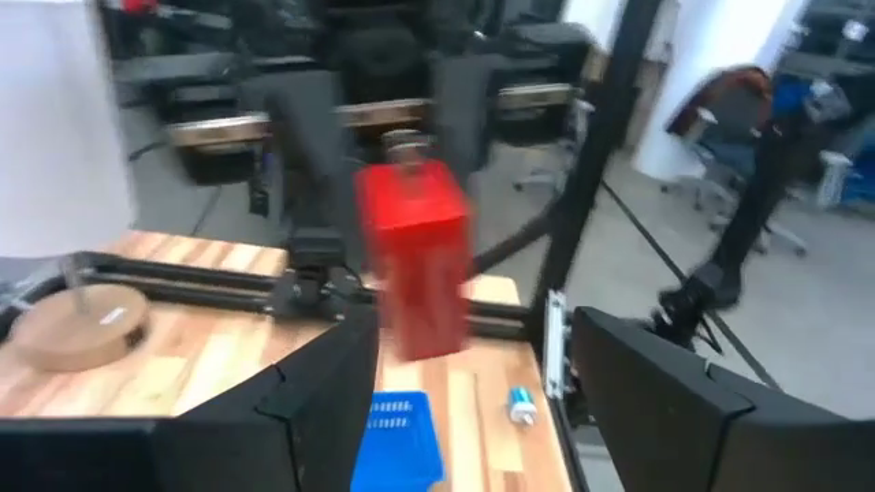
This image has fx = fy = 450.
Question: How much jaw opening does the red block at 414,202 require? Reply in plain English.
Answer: A grasp on the red block at 414,202 requires a jaw opening of about 3.0 centimeters.

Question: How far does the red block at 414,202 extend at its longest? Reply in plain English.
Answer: The estimated length of the red block at 414,202 is 6.4 centimeters.

